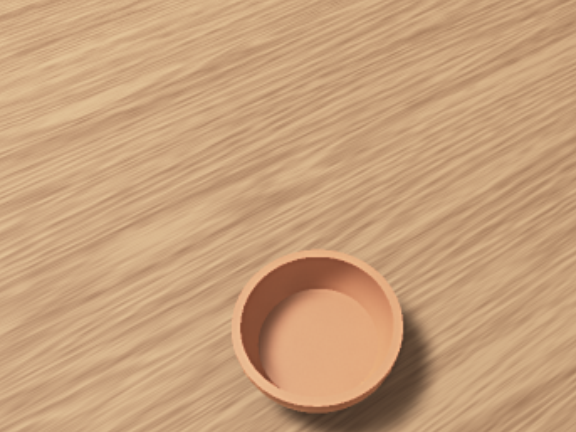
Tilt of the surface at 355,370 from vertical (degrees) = 90
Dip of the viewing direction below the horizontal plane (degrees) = 54
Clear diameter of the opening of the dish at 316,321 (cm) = 5
